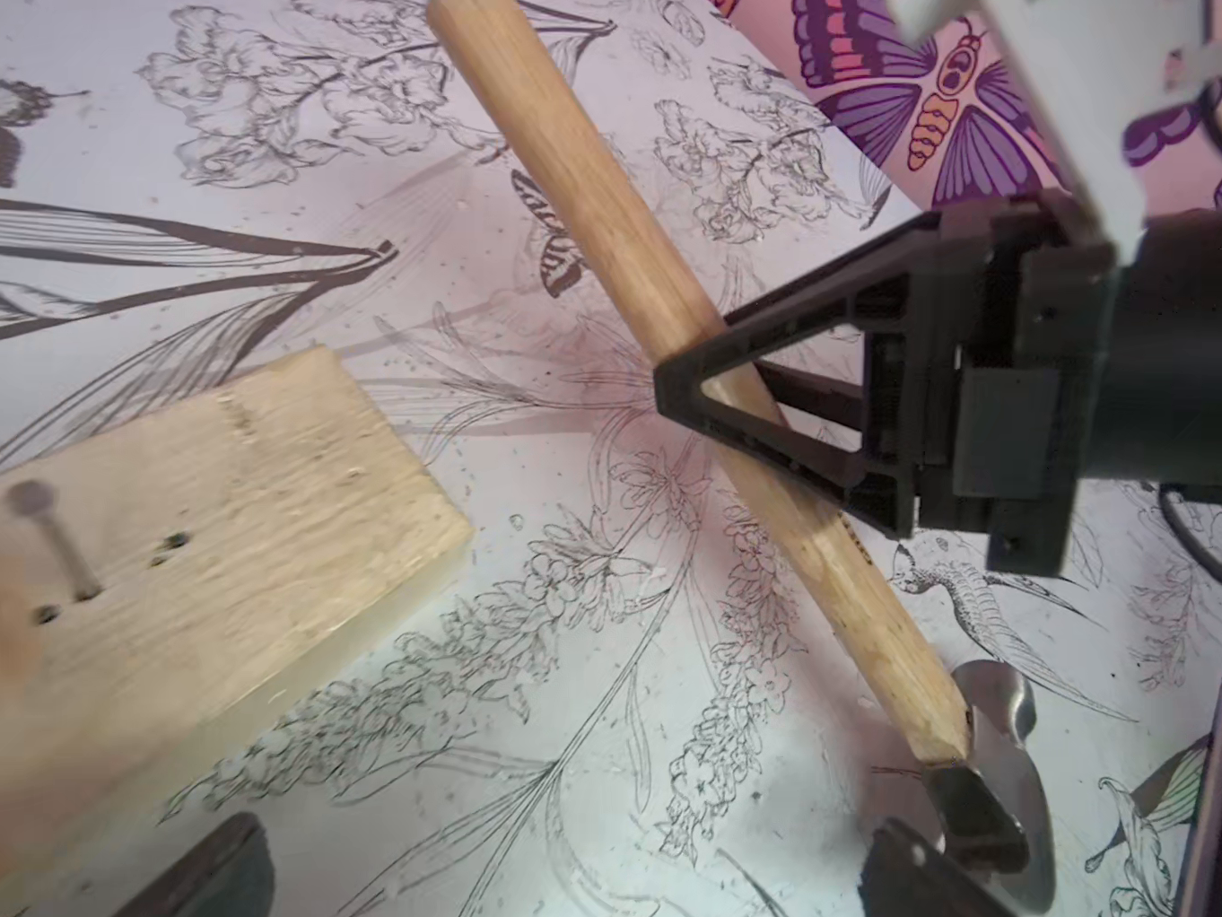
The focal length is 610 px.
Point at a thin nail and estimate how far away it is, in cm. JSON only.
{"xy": [33, 494], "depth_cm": 15.0}
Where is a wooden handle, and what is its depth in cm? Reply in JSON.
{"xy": [493, 46], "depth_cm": 17.6}
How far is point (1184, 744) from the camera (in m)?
0.316
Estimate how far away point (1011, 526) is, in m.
0.133
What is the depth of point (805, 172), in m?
0.477
